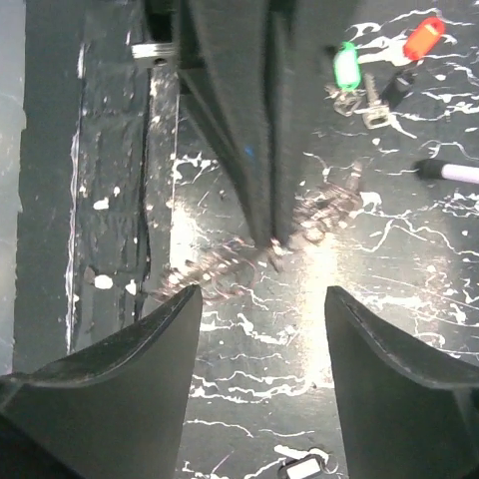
> After mirroring the image top-to-bottom, on which side of the gripper, right or left, would the red-tagged key @ column 431, row 29 sit?
Right.
> If the picture were rotated 90 degrees to the left, would the green-tagged key @ column 344, row 64 sit below or above the red-tagged key @ column 431, row 29?
Below.
